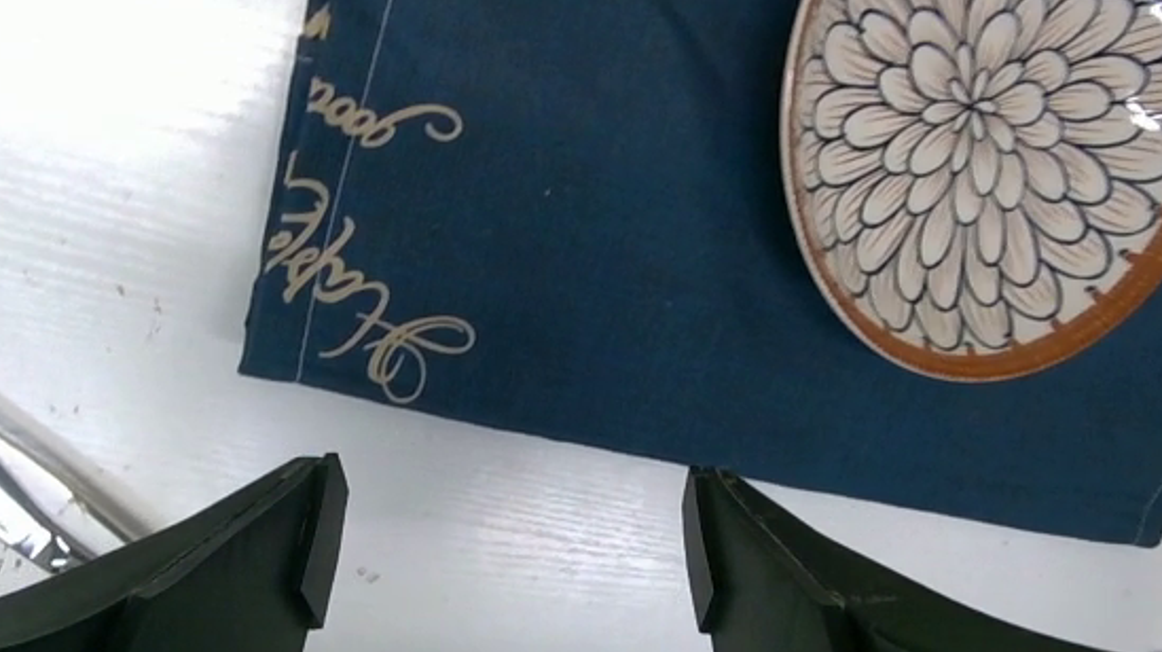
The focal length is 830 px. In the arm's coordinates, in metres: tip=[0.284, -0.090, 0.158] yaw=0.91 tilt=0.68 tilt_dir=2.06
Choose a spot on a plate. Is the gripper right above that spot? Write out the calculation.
Plate: at (1000, 125)
Going straight down, the gripper lands at: (393, 327)
Error right in the image ≈ 0.239 m
Error up in the image ≈ 0.069 m
Image right, in the arm's axes = (cos(yaw), sin(yaw)) = (cos(0.91), sin(0.91)) = (0.614, 0.790)
Image up, in the arm's axes = (-sin(yaw), cos(yaw)) = (-0.790, 0.614)
Move = error right × image right + error up × image up = 0.239 × (0.614, 0.790) + 0.069 × (-0.790, 0.614) = (0.092, 0.231) m
Target = tip + move = (0.284, -0.090) + (0.092, 0.231) = (0.376, 0.141) m
Distance to move = √(0.092² + 0.231²) = 0.249 m
Lined up (within 0.02 m)? 0.249 ≥ 0.02, so no
